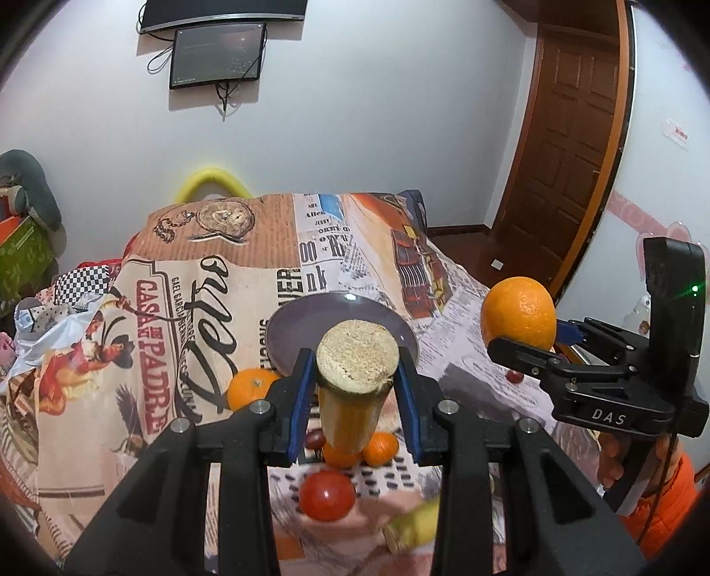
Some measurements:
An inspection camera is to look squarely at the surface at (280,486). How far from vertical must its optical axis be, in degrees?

0

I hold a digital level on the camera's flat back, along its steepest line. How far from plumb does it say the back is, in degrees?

38

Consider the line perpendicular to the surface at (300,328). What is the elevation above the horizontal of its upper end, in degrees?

82

